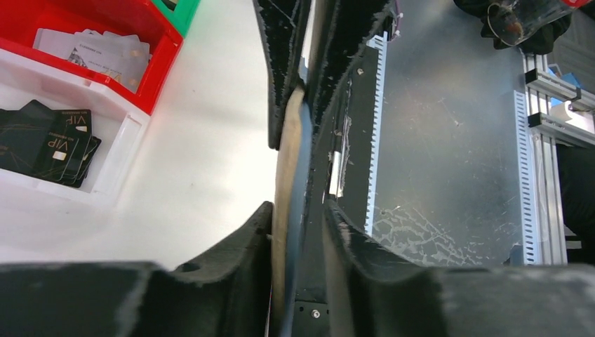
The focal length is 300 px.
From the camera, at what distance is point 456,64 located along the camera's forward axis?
627 millimetres

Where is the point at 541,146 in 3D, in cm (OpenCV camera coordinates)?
(52.4, -5.1, 65.9)

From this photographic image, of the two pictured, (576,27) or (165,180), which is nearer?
(165,180)

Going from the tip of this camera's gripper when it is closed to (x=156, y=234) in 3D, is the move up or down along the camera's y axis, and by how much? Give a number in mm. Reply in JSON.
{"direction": "down", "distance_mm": 61}

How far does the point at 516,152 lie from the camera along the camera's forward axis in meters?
0.63

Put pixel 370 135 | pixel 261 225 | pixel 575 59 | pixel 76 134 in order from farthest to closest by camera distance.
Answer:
1. pixel 575 59
2. pixel 370 135
3. pixel 76 134
4. pixel 261 225

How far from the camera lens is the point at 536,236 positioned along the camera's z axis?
59.3 centimetres

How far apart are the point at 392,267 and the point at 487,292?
0.128 feet

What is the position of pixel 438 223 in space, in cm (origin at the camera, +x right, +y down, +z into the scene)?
(23.3, 9.3, 51.8)

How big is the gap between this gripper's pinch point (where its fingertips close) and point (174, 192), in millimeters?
290

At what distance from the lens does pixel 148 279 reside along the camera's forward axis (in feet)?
0.11

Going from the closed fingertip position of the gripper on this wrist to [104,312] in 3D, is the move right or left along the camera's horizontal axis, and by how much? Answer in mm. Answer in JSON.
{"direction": "left", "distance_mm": 19}

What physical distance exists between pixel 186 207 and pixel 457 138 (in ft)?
1.64

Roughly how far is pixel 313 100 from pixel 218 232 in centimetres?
33.5

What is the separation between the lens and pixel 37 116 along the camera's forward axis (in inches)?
13.55

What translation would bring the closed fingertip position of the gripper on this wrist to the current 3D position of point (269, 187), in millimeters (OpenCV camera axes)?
(-45, 8, 284)

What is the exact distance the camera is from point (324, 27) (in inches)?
3.15

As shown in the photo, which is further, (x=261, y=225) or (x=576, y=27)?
(x=576, y=27)

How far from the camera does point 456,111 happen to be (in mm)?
595

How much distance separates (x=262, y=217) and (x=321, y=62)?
61 millimetres

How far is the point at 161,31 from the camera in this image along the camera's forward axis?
38.5 cm

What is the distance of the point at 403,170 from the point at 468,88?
261mm

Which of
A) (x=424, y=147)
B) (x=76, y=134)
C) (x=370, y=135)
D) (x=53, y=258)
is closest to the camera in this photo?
(x=53, y=258)

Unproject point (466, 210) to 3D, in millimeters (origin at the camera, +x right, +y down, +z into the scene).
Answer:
(299, 74, 547)

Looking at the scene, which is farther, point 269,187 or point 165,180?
point 269,187

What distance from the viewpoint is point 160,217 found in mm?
376

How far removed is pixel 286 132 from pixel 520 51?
0.85m
